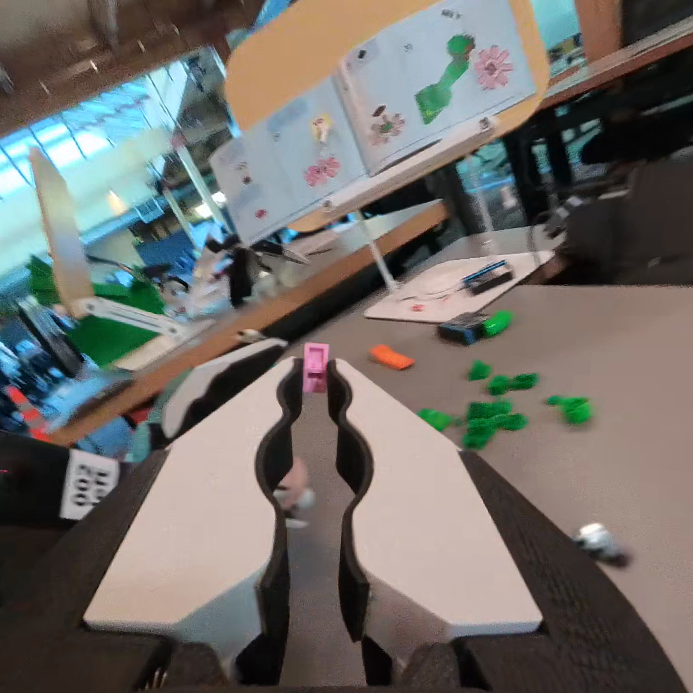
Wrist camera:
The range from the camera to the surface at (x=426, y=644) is 2.4 inches.
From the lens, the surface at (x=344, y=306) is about 33.7 inches away.
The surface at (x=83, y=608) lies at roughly 2.3 inches from the camera.
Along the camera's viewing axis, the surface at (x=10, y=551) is 13.1 inches out.
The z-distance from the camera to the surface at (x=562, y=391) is 13.1 inches.
